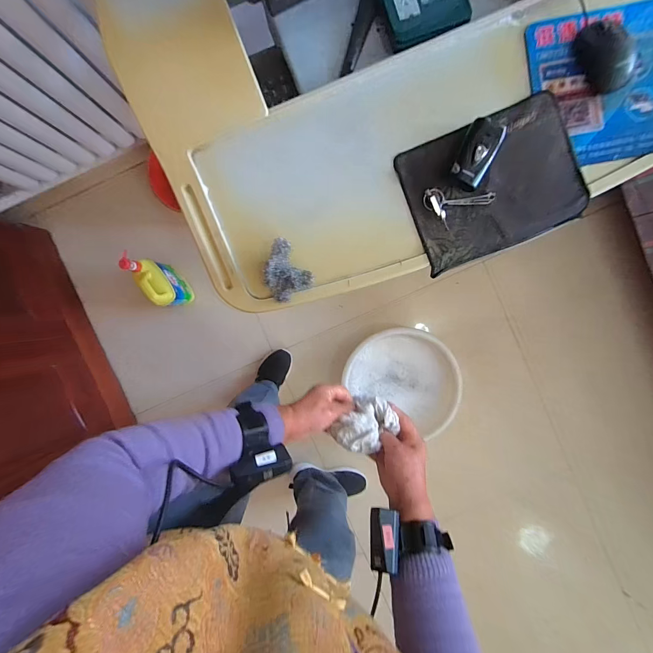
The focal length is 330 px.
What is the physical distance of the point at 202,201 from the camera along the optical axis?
1.644 feet

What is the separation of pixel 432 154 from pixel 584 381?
41.30 inches

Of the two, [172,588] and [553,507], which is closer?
[172,588]

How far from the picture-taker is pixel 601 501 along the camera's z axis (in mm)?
1159

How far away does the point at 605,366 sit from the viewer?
1.101 metres

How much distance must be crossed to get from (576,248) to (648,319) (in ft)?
1.021

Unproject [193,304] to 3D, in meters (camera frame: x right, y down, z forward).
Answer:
(-0.464, -0.078, 1.162)

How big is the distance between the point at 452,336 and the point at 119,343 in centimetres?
118.9

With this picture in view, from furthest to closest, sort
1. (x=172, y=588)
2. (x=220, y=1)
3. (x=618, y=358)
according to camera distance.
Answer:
1. (x=618, y=358)
2. (x=220, y=1)
3. (x=172, y=588)

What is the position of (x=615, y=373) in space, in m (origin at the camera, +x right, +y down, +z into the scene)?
(0.944, 0.153, 1.094)

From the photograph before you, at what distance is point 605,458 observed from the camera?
1.132 metres

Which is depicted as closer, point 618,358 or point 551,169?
point 551,169

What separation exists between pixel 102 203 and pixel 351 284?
112.2 cm

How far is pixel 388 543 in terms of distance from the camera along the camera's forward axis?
1.350 feet

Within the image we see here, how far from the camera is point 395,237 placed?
0.572 metres

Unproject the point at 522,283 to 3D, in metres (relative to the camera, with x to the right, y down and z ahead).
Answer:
(0.657, -0.145, 1.121)

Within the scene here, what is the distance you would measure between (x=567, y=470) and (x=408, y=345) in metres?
0.734

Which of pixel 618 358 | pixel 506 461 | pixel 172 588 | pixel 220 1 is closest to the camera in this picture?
pixel 172 588

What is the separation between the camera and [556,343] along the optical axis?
1130 millimetres

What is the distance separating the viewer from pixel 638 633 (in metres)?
1.137

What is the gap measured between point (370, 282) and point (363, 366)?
640 millimetres

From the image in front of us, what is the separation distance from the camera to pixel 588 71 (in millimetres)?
466

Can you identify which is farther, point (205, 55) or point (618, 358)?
point (618, 358)
